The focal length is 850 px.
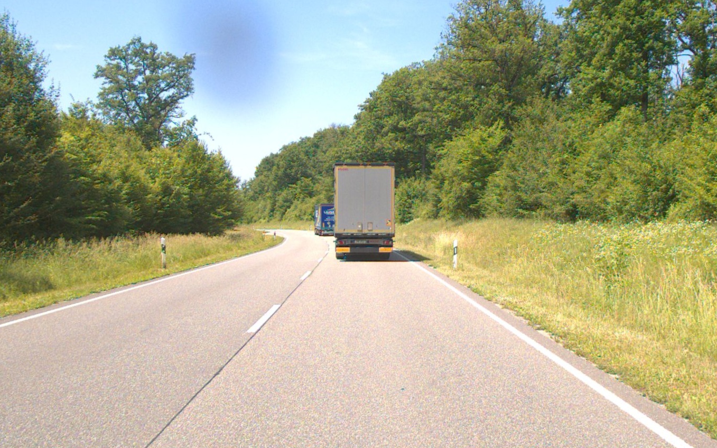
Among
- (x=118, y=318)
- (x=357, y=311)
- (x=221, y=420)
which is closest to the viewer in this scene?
(x=221, y=420)

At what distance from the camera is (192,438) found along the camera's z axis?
6.26 meters

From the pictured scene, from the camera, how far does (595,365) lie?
9441mm

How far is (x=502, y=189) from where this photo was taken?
179 feet

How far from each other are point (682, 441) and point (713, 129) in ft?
61.9

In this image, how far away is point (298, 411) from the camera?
7.11 meters

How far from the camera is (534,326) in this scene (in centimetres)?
1321

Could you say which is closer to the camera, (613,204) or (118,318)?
(118,318)

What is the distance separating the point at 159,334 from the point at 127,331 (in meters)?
0.58

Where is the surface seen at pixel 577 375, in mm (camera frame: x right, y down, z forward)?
(2259, 1489, 8747)

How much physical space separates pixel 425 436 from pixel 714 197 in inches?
734

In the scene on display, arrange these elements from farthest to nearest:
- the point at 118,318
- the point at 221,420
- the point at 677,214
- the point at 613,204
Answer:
the point at 613,204
the point at 677,214
the point at 118,318
the point at 221,420

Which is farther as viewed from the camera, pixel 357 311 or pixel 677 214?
pixel 677 214

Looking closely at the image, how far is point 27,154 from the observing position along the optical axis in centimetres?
2892

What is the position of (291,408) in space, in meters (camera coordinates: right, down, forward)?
(-0.56, 1.49, 7.25)

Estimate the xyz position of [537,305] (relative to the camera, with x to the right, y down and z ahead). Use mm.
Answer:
(3344, 1449, 15884)

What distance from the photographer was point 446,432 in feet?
20.8

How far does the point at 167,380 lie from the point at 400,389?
7.58ft

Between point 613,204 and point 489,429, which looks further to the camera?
point 613,204

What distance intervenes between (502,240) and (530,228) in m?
1.48

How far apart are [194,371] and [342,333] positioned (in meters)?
3.43

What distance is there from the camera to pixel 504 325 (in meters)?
13.1

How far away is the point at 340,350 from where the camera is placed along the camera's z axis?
34.6 ft
